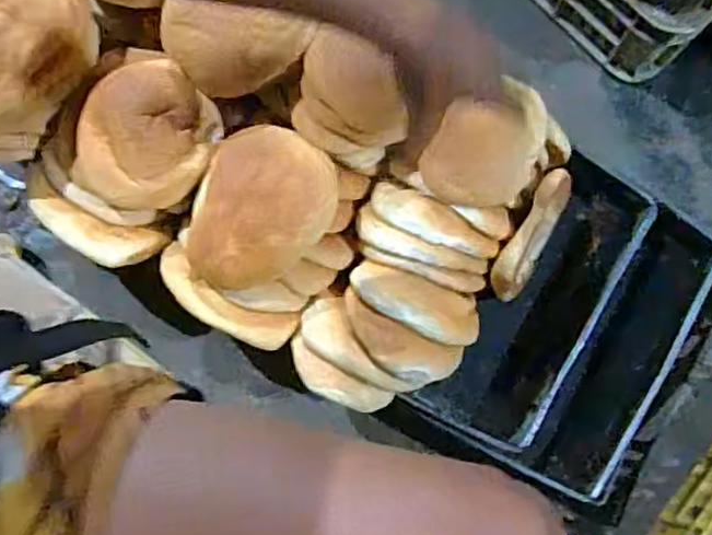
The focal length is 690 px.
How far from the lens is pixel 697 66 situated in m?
0.984

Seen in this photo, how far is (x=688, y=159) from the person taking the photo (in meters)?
0.961

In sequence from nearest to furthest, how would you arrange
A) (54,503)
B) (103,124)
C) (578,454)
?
(54,503), (103,124), (578,454)

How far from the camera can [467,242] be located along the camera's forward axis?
766 mm

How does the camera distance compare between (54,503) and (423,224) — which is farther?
(423,224)

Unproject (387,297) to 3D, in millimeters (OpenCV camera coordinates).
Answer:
(34, 32, 753)

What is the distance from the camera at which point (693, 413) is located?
2.861 feet

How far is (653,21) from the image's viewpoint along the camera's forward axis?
844 millimetres

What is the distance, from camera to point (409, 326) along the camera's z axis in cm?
73.7

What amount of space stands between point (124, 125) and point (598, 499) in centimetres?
65.7

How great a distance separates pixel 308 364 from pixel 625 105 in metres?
0.594

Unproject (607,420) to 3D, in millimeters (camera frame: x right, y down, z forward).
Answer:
(306, 186, 843)

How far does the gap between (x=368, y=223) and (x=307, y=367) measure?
168 millimetres

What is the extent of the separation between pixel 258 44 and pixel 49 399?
15.91 inches

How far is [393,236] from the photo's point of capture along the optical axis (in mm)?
740

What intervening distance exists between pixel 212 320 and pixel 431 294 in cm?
23.7

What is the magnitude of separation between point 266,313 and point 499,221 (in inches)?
10.95

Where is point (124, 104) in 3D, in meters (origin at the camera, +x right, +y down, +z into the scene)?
(-0.235, -0.165, 0.700)

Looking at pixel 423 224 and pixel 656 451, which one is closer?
pixel 423 224

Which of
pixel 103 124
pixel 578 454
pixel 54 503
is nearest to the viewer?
pixel 54 503

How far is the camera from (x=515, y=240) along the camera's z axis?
777 millimetres

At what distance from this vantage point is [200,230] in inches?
27.76
